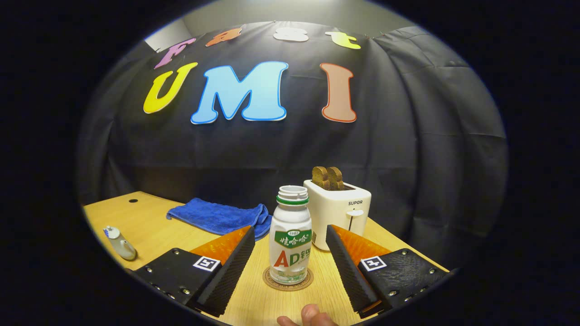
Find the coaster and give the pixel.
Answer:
(289, 287)

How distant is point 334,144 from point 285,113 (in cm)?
20.7

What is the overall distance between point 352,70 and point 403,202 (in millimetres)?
710

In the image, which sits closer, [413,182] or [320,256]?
[320,256]

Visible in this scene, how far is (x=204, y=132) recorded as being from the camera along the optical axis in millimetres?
445

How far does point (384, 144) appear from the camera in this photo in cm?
49.8

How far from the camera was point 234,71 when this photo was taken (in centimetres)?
42.6

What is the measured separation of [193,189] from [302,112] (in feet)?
1.752

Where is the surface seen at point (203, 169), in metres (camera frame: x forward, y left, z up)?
(0.466, 0.321, -0.011)

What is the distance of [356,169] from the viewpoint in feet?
1.678

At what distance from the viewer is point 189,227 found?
318 millimetres

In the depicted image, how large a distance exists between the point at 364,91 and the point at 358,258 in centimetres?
66.0

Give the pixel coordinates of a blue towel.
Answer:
[219,217]

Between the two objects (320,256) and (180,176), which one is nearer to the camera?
(320,256)

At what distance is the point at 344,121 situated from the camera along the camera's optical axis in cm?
49.2

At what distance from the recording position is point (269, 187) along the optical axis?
0.489 metres

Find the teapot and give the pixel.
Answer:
[119, 243]

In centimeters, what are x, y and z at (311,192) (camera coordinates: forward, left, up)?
(33.6, -4.9, -6.9)

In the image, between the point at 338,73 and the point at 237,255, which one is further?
the point at 338,73

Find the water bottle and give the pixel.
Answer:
(290,235)

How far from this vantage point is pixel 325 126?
48.5 centimetres
